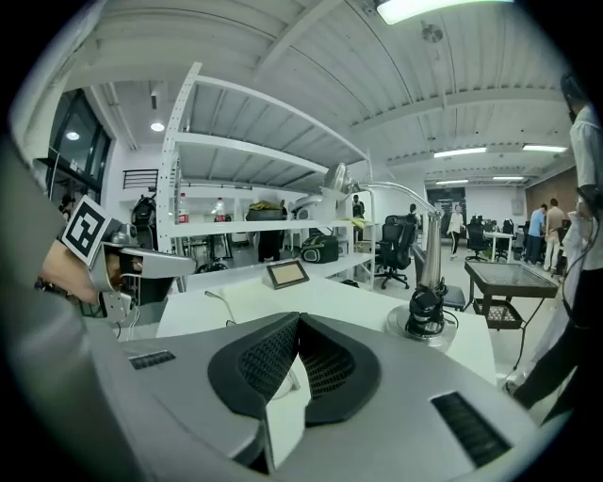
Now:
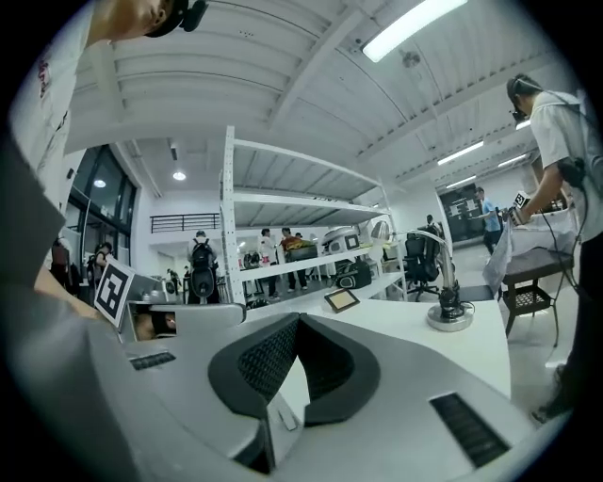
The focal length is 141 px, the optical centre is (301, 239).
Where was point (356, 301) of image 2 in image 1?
[305, 278]
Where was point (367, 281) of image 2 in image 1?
[334, 258]
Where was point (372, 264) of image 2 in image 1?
[342, 240]
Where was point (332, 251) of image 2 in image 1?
[298, 219]
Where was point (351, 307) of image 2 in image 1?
[298, 284]
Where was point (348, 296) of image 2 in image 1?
[297, 270]
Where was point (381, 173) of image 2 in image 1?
[371, 147]
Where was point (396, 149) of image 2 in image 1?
[394, 129]
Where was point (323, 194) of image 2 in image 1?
[302, 156]
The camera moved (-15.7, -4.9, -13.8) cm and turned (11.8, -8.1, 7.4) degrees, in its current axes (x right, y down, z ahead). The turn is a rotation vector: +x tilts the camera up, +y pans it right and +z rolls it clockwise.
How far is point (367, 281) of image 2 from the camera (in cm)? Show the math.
Match in image 1: (334, 258)
Lens distortion: small
Without the rotation = (334, 258) rotated by (-11.8, 8.1, -7.4) degrees = (363, 284)
Disparity in x = 363 - 367 = -4 px, too small to triangulate
Estimated depth ≈ 141.0 cm
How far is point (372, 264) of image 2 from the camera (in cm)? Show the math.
Match in image 1: (342, 240)
Lens distortion: small
Without the rotation = (342, 240) rotated by (-11.8, 8.1, -7.4) degrees = (368, 263)
Disparity in x = 368 - 372 = -4 px, too small to triangulate
Estimated depth ≈ 160.4 cm
